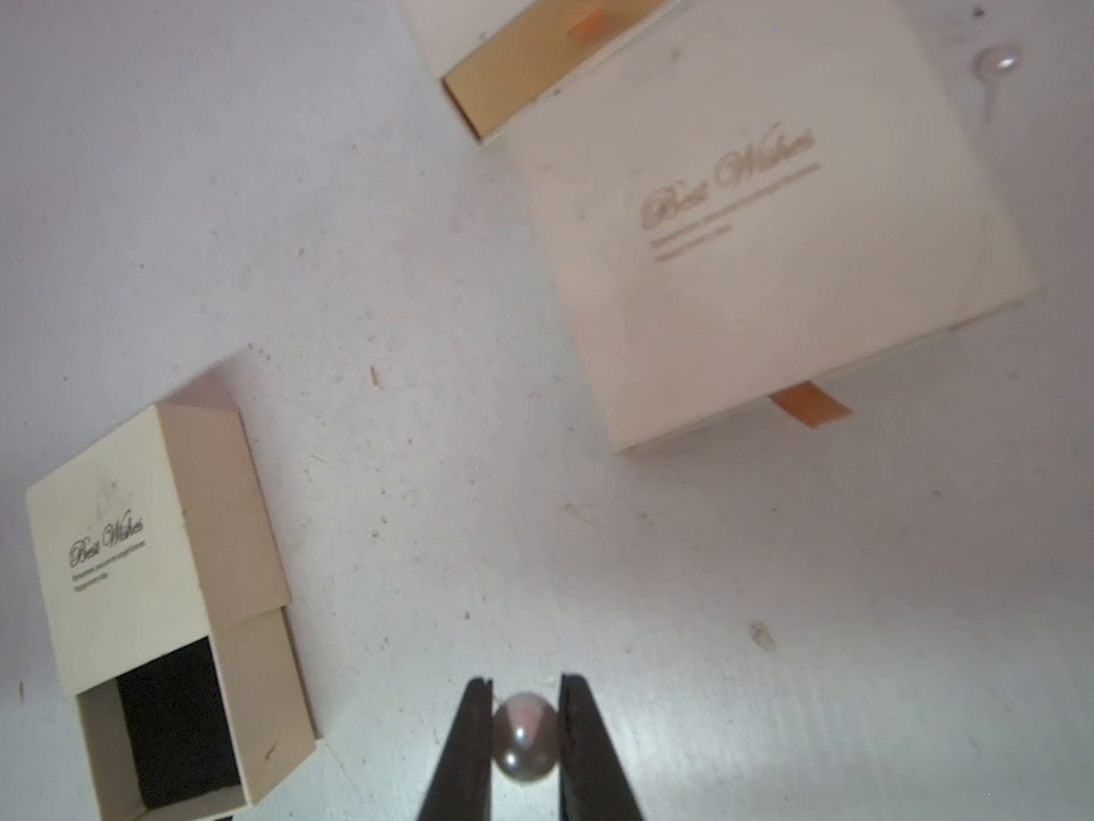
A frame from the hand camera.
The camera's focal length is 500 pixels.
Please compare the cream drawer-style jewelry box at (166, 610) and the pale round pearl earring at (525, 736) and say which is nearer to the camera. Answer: pale round pearl earring
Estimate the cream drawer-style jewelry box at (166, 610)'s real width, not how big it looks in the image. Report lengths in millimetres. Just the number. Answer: 91
